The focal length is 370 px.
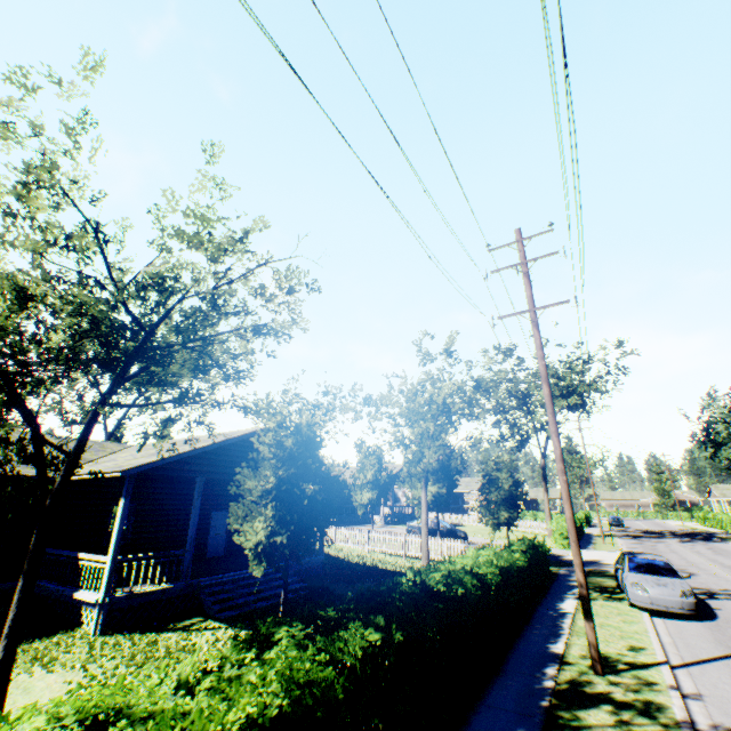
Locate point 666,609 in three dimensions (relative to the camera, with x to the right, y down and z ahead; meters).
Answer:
(9.88, 8.01, 12.00)

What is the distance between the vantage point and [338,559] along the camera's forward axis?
21.8 meters

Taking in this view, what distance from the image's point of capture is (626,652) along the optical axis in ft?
29.7

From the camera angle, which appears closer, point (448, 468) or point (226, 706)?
point (226, 706)

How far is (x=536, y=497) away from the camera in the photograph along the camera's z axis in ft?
258

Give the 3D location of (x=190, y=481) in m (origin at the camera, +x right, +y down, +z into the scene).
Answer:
(-7.84, 5.18, 16.34)

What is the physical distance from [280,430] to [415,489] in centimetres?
1580

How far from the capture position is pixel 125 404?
7035 mm

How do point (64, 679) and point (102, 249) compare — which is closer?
point (102, 249)

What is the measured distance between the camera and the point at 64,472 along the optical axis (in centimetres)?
639

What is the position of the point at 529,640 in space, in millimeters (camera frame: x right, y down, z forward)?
(4435, 7433, 9891)

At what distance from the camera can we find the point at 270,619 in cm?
492

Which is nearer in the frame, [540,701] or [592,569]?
[540,701]

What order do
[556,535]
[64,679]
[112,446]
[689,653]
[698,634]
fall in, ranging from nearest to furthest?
[64,679]
[689,653]
[698,634]
[112,446]
[556,535]

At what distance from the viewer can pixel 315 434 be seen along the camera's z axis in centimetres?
1139

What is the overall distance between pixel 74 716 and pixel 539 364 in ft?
35.4

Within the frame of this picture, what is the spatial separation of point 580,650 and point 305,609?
8180 millimetres

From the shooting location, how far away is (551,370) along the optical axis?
3809 cm

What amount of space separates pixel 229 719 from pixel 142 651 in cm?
870

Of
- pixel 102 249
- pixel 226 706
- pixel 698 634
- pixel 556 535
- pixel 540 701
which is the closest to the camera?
pixel 226 706

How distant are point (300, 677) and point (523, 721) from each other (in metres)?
4.97

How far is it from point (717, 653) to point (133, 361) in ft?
50.1

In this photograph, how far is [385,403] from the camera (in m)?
20.9
